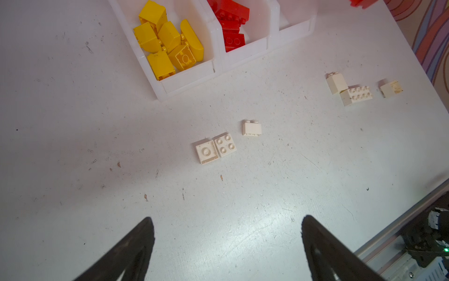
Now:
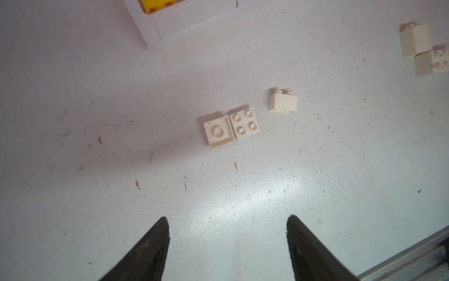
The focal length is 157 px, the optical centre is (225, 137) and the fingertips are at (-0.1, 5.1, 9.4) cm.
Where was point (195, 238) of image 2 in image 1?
[192, 241]
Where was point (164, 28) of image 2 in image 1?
[168, 87]
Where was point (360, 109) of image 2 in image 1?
[309, 130]
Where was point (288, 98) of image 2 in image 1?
[255, 125]
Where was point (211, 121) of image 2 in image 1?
[201, 145]
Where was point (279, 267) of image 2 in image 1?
[264, 263]
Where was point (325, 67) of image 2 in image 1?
[279, 103]
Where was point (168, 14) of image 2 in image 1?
[171, 80]
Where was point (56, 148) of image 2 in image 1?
[85, 172]
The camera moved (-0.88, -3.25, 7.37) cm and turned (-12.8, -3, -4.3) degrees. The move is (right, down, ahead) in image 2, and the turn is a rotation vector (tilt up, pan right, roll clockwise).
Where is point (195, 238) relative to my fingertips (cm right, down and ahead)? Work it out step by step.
Same point in image 1: (192, 241)
Lens distortion: small
With the camera's turn undone = (192, 241) rotated by (12.8, 3, 4.3) degrees = (198, 194)
Parallax in y = 194 − 238 = -44 px
Pixels from centre = 194 − 137 = 57 px
Depth = (focal length × move down − pixels from centre × move ahead) / parallax = (157 × (-3.25) − 57 × 7.37) / (-44) = (-510.25 − 420.09) / (-44) = -930.34 / (-44) = 21.1 cm
Right of the camera ≈ -4.0 cm
Down from the camera ≈ 12.7 cm
Offset = (right, down, depth) − fingertips = (-4.0, 12.7, 21.1) − (-0.1, 5.1, 9.4) = (-3.9, 7.6, 11.7) cm
Would the fingertips close on that exact spot? no
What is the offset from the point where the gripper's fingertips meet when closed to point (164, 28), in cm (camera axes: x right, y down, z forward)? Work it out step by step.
Same point in image 1: (168, 87)
Lens distortion: small, but non-square pixels can throw off triangulation
Estimated depth ≈ 15.5 cm
Right of the camera ≈ -6.1 cm
Down from the camera ≈ -10.1 cm
Offset = (right, down, depth) − fingertips = (-6.1, -10.1, 15.5) − (-0.1, 5.1, 9.4) = (-6.0, -15.2, 6.1) cm
Would the fingertips close on that exact spot? no
